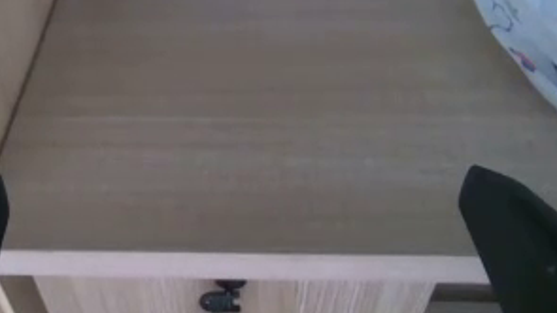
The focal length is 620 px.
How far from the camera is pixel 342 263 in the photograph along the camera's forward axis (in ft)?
1.31

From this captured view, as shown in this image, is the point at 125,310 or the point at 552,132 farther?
the point at 552,132

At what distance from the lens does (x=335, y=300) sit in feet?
1.48

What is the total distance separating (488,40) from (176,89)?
0.27m

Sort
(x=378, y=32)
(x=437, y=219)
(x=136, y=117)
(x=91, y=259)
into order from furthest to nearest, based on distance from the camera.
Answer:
(x=378, y=32)
(x=136, y=117)
(x=437, y=219)
(x=91, y=259)

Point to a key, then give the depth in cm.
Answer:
(219, 302), 42.3 cm

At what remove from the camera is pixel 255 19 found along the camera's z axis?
57.5 cm

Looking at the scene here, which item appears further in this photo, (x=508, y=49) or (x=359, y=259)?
(x=508, y=49)

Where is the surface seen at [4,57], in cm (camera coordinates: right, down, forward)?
(-20.8, -7.6, 45.2)

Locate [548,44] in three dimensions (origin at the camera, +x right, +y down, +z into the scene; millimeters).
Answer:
(183, -76, 474)

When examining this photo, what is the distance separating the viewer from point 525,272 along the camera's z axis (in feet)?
0.37

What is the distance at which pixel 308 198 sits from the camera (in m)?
0.43

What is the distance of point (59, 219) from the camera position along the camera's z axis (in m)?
0.40

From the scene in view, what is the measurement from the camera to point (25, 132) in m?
0.46

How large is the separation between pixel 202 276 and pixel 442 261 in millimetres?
150

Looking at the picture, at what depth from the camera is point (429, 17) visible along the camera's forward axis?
1.933 ft

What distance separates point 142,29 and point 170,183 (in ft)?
0.62
